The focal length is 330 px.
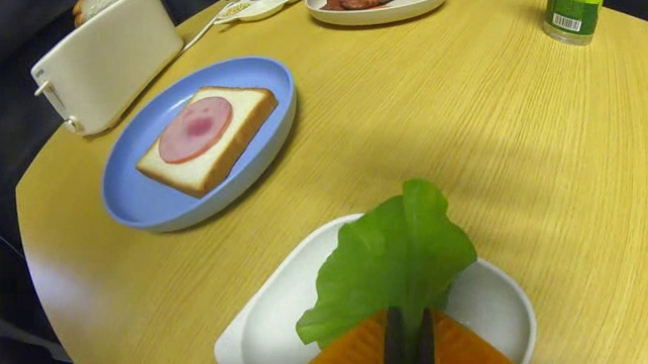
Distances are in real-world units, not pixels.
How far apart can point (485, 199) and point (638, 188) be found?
0.369 feet

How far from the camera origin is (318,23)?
40.5 cm

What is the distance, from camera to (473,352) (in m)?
0.092

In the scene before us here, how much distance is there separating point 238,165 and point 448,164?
0.506 feet

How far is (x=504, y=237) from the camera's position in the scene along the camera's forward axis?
0.162 meters

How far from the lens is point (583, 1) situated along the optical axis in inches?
8.01

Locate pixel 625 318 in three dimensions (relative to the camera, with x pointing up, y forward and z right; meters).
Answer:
(-0.087, 0.106, 0.152)

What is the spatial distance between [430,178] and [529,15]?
0.329 metres

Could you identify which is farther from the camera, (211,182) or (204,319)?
(211,182)

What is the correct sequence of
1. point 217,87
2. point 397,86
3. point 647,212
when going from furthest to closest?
1. point 217,87
2. point 397,86
3. point 647,212

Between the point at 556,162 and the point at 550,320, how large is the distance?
0.393 feet

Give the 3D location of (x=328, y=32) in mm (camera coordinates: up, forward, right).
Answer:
(211, 375, -5)

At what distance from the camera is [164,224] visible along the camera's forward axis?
0.696ft

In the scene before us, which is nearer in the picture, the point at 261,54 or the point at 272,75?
the point at 272,75

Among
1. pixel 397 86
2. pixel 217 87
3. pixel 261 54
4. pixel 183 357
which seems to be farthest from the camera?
pixel 261 54

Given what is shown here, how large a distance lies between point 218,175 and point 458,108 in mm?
191

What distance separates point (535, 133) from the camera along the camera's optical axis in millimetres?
198

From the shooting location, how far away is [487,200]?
179mm

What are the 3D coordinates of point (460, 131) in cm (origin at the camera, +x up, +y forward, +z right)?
(4.2, 21.7, 9.5)

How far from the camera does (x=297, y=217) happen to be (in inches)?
8.40

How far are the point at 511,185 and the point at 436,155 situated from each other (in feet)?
0.180

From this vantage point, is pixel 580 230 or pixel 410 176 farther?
pixel 410 176

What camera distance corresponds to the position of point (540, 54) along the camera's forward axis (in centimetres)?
25.7
